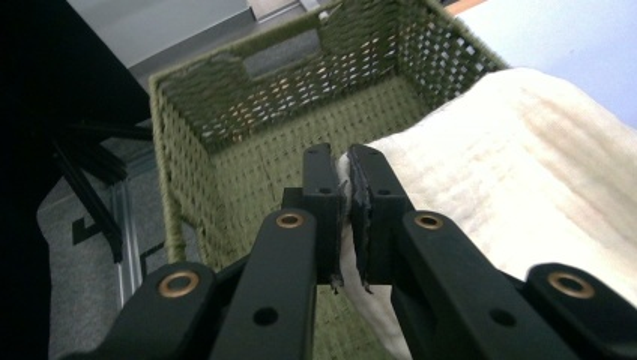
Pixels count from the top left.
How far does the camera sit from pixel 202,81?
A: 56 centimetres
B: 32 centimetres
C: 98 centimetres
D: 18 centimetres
B
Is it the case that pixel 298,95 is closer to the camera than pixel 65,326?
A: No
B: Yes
B
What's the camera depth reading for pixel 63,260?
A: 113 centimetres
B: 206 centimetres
A
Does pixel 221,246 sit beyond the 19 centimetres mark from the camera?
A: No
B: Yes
B
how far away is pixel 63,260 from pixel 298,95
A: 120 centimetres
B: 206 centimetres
A
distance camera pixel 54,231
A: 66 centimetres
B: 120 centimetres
B
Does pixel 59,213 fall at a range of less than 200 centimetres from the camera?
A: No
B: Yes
B
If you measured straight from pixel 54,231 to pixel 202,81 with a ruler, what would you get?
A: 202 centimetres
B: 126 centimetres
B
